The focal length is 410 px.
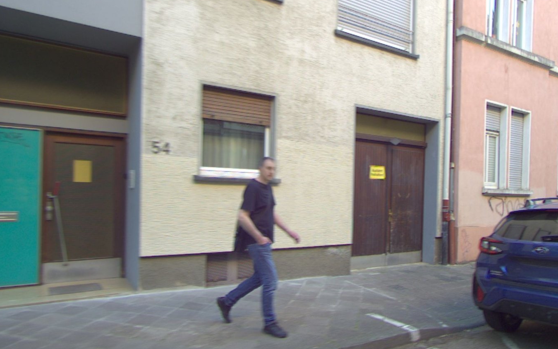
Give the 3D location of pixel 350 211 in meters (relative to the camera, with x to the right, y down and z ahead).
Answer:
(1.33, 0.65, 7.45)

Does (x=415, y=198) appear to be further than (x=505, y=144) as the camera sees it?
No

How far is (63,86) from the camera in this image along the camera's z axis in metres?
5.74

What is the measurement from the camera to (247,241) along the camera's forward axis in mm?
4133

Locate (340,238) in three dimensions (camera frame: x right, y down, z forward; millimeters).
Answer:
(1085, 1086, 7160)

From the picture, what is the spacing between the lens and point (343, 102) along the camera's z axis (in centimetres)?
723

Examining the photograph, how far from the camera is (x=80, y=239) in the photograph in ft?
19.3

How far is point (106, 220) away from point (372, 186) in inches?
190

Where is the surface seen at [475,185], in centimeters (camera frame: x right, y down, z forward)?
(444, 24, 906)

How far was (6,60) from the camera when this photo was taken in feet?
17.7

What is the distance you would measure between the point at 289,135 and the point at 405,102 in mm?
2822

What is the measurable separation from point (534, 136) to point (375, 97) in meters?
5.63

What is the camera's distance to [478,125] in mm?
9092

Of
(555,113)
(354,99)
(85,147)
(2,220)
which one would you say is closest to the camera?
(2,220)

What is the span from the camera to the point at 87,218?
593 cm

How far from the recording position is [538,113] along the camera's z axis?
417 inches

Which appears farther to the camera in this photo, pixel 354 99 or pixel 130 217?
pixel 354 99

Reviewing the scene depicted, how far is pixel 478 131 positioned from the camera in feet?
30.0

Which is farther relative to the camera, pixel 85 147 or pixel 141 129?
pixel 85 147

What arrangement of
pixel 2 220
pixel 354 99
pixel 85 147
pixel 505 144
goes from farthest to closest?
1. pixel 505 144
2. pixel 354 99
3. pixel 85 147
4. pixel 2 220

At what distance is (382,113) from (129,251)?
17.5 ft

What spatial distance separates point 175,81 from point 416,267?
5327 mm

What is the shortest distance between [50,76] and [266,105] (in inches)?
119
